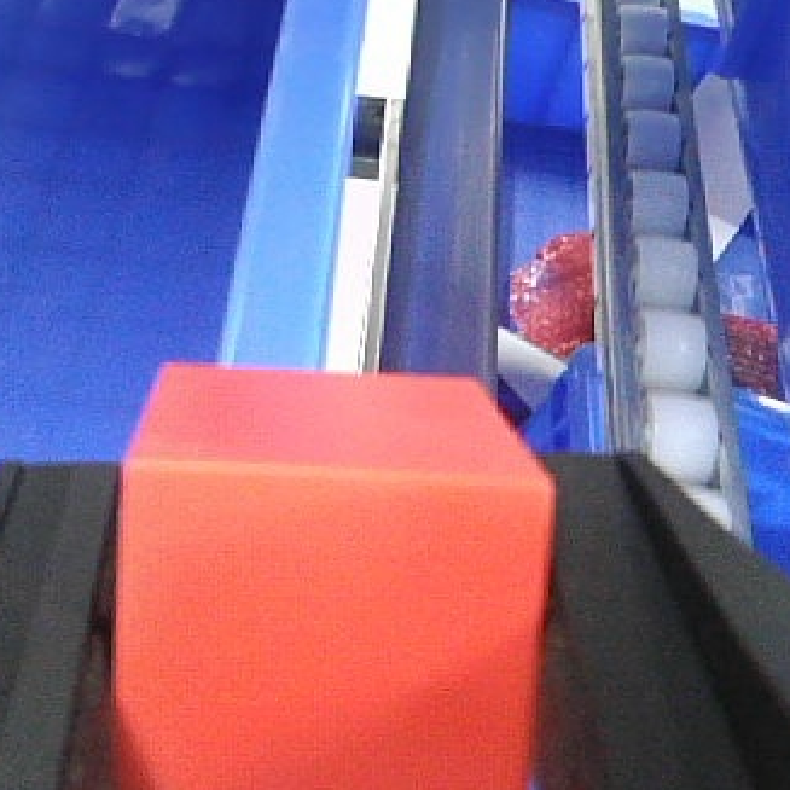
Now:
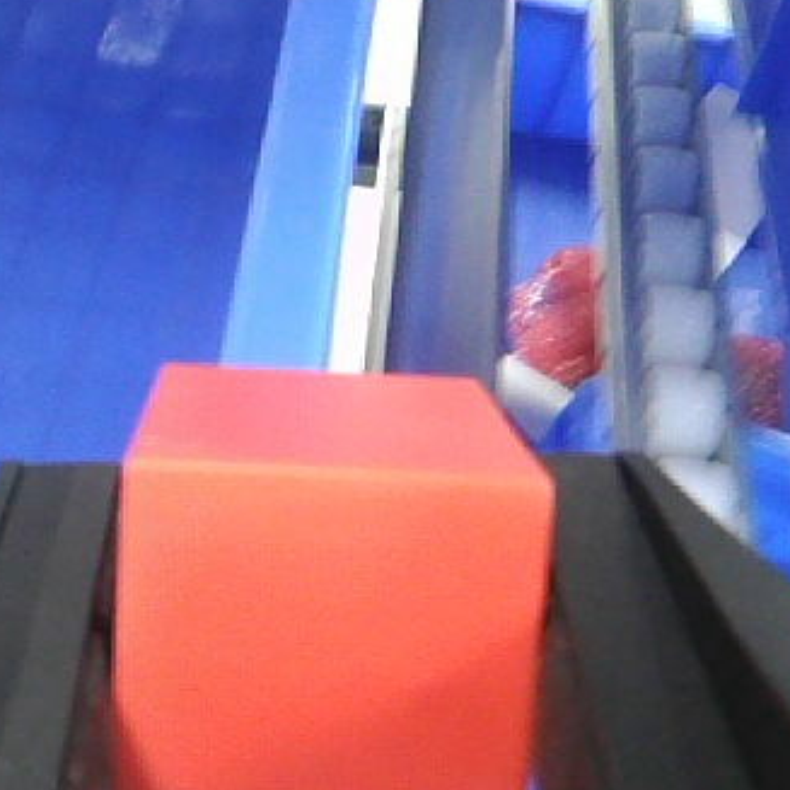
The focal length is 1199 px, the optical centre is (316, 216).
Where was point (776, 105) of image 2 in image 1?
[756, 68]
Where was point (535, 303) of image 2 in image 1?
[531, 287]
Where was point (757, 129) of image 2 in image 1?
[738, 93]
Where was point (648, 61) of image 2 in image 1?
[634, 33]
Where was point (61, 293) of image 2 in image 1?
[79, 242]
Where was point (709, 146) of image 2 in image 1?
[691, 110]
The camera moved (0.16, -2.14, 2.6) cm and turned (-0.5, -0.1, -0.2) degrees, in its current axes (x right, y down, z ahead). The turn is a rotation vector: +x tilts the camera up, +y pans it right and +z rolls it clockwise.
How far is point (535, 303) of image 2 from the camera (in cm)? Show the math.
In image 1: (531, 287)
Lens distortion: small
Corrected for the turn = (531, 287) rotated by (0.5, 0.1, 0.2) degrees = (533, 277)
Parallax in y = 277 - 303 = -26 px
Pixels from centre = 277 - 216 = 61 px
Depth = (focal length · move down - pixels from centre · move ahead) / parallax = (1199 · (-2.14) - 61 · 2.6) / (-26) = (-2565.86 - 158.6) / (-26) = -2724.46 / (-26) = 104.8 cm
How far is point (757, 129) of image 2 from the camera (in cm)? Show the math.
In image 1: (738, 93)
Lens distortion: small
Corrected for the turn = (738, 93) rotated by (0.5, 0.1, 0.2) degrees = (741, 84)
Parallax in y = 84 - 129 = -45 px
Pixels from centre = 84 - 216 = -132 px
Depth = (focal length · move down - pixels from centre · move ahead) / parallax = (1199 · (-2.14) - (-132) · 2.6) / (-45) = (-2565.86 - (-343.2)) / (-45) = -2222.66 / (-45) = 49.4 cm
